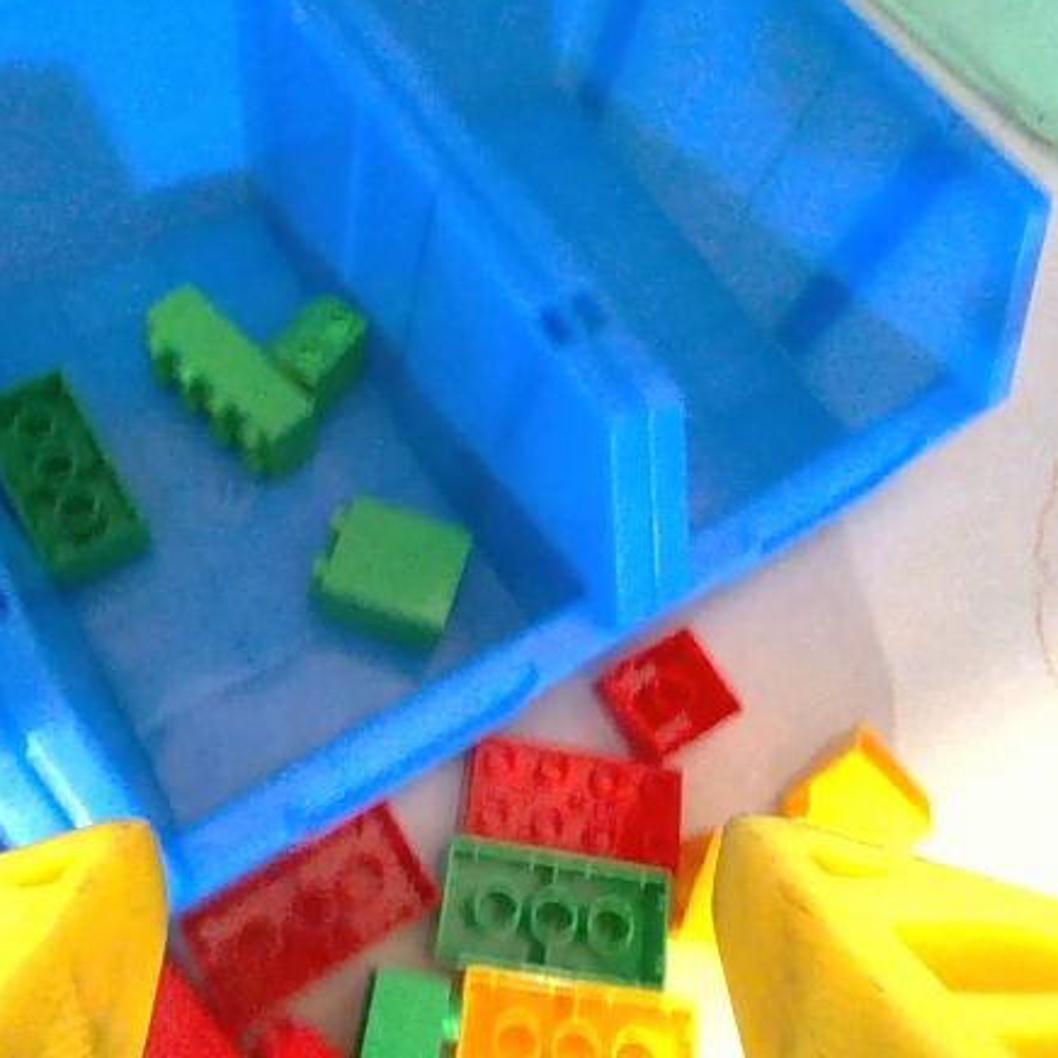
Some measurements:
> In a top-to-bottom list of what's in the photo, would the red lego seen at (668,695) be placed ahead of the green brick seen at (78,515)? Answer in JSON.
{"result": "no"}
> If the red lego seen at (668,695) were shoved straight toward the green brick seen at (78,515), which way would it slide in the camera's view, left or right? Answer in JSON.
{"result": "left"}
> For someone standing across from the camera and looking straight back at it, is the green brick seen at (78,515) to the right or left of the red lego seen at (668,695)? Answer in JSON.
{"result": "right"}
